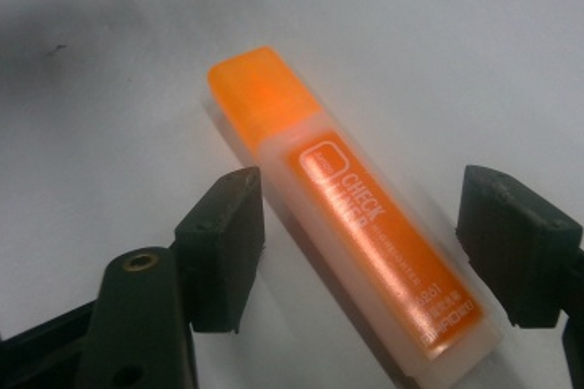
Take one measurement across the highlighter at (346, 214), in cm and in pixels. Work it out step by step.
Physical size: about 2.5 cm
Endpoints: (312, 241), (383, 185)
Size in pixels = sqrt((383 - 312)^2 + (241 - 185)^2) = 90 px
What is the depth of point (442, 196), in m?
0.115
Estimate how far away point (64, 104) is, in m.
0.130
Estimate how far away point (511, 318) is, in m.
0.074
